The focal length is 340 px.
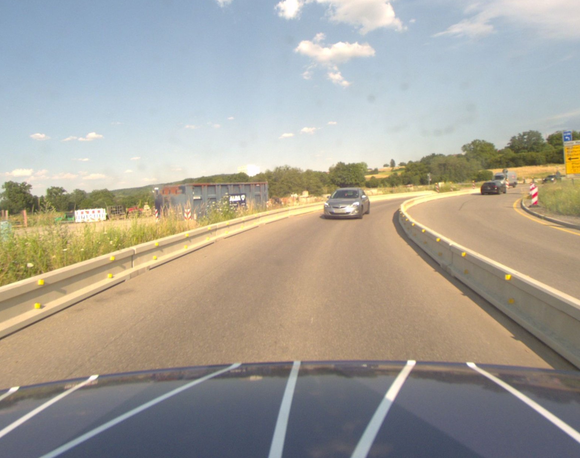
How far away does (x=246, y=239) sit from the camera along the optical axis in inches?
437

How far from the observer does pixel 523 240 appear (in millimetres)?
9599

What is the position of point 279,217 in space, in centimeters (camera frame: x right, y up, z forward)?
(-48, 59, 1627)

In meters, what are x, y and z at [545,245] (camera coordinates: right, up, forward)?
(6.71, -0.42, 8.83)

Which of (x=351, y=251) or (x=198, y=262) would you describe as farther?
(x=351, y=251)

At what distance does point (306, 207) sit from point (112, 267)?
15.2 meters

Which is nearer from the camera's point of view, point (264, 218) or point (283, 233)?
point (283, 233)

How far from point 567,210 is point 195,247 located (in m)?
16.4

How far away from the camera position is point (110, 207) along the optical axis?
30.7 metres

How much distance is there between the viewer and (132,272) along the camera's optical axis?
6.17m

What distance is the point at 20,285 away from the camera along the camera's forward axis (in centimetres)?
479

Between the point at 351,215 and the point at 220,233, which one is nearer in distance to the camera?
the point at 220,233

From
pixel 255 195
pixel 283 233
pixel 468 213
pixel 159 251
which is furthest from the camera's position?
pixel 255 195

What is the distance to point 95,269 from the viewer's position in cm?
523

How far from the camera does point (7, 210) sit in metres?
26.4

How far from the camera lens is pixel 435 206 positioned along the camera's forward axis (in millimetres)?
22663

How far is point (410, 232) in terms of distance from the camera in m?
10.1

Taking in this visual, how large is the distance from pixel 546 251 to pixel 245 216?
9031mm

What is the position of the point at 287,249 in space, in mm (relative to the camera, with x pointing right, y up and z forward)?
(-63, -536, 9134)

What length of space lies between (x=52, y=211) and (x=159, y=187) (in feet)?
62.4

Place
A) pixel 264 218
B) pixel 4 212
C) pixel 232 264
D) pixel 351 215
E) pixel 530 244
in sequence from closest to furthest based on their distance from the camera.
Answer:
pixel 232 264 < pixel 530 244 < pixel 264 218 < pixel 351 215 < pixel 4 212

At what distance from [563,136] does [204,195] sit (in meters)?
32.4

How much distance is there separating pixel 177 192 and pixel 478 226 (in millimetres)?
13417
